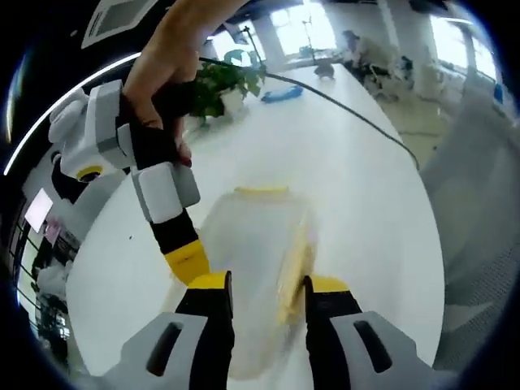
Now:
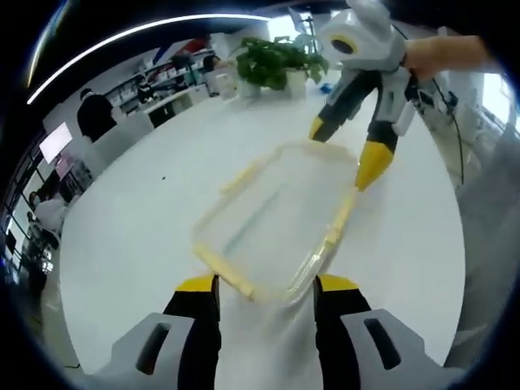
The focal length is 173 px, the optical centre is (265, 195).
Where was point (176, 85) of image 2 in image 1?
hidden
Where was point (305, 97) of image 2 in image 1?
[249, 114]
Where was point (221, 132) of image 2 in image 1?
hidden
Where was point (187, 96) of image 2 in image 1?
hidden
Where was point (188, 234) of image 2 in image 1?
[154, 287]
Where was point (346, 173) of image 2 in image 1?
[277, 197]
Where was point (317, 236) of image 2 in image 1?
[247, 274]
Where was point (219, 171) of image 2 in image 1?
hidden
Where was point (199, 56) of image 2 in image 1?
hidden
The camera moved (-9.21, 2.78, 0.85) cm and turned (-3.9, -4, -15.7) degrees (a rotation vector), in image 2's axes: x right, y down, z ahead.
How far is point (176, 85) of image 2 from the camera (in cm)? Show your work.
Same point in image 1: hidden, so can't triangulate
Estimated depth ~ 351.7 cm
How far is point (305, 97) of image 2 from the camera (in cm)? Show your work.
Same point in image 1: (249, 114)
Lens distortion: too large to triangulate
Estimated depth ~ 58.6 cm
